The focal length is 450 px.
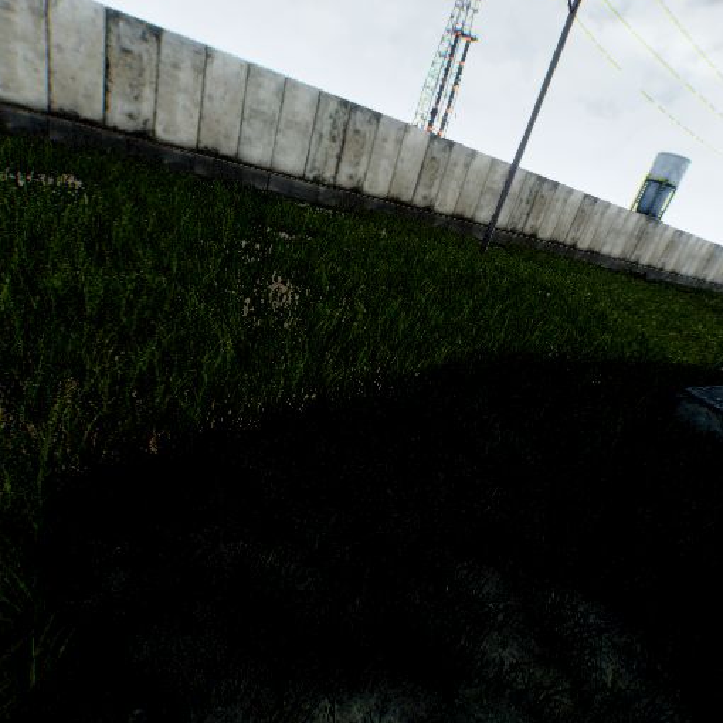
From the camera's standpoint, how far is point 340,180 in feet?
57.2

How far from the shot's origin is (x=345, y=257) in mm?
10569

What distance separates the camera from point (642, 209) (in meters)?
57.7

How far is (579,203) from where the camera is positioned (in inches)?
946

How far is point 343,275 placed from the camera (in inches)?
355

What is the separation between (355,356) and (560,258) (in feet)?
67.1

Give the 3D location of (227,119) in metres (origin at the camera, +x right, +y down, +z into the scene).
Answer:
(-4.20, -7.69, 14.82)

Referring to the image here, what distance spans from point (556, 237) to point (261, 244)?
20.4 meters

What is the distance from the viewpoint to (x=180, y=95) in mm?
13990

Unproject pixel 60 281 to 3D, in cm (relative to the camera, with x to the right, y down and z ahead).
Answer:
(-307, -83, 493)

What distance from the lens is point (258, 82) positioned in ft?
48.1

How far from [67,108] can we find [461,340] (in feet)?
42.2

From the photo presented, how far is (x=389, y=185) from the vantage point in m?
18.4

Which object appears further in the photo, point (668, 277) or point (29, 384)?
point (668, 277)

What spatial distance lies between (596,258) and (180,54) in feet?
79.0

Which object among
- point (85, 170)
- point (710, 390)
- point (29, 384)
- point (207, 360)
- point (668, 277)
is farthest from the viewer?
point (668, 277)

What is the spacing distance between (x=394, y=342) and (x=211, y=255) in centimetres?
334

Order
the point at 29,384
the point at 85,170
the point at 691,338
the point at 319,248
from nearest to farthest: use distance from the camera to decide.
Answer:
the point at 29,384 < the point at 319,248 < the point at 85,170 < the point at 691,338

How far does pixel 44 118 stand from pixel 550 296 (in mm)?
14948

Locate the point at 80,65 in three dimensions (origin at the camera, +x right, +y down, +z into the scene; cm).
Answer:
(-742, -786, 1273)

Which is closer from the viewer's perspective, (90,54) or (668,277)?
(90,54)

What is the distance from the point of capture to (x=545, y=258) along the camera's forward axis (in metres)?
21.7

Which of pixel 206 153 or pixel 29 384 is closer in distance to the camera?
pixel 29 384
